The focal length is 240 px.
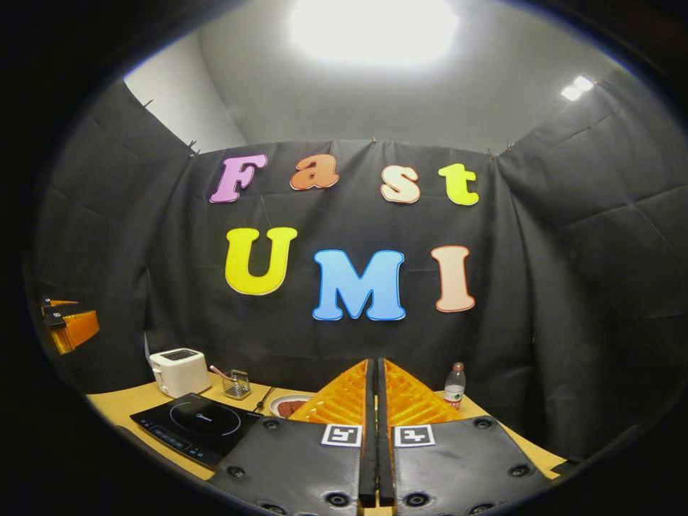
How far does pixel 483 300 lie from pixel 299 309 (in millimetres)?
748

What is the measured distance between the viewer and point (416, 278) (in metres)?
0.870

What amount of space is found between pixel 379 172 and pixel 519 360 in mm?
1164

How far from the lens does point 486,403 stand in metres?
0.654

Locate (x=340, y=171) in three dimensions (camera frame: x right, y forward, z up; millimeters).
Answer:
(-26, 1060, 479)

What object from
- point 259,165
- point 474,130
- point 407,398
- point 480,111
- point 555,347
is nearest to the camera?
point 407,398

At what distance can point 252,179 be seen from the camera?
107.7cm

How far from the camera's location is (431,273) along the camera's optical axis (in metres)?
0.870

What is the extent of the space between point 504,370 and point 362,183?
45.21 inches

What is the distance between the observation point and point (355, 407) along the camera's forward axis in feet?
0.281

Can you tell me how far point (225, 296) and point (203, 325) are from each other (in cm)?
20.1

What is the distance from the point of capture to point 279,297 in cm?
89.0

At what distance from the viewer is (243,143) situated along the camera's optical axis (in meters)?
2.365

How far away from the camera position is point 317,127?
222.2 cm

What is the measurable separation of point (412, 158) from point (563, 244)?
0.882 meters

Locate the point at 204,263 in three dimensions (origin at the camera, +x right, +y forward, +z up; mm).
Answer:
(-658, 938, -23)

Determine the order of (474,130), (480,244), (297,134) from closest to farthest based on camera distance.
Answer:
(480,244) < (474,130) < (297,134)

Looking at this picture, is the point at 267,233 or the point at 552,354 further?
the point at 267,233

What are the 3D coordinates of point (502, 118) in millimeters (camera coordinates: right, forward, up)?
(1596, 1580, 1738)

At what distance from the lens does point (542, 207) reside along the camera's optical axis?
2.177ft

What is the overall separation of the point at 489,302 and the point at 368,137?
94.61 inches

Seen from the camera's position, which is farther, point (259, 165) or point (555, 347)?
point (259, 165)
